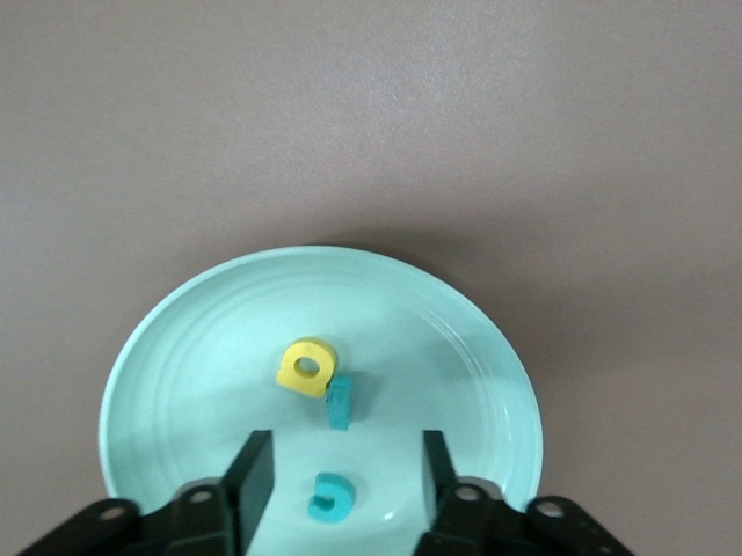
**Moving forward 3.8 in along where it's aimed, does the hand stay short of the pale mint-green plate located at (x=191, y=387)? Yes or no?**
No

**Does the end effector need a leftward or rightward shift to align with the pale mint-green plate?**
left

**wrist view, how much up or down to line the jaws with the pale mint-green plate? I need it in inches.**
up: 0.3

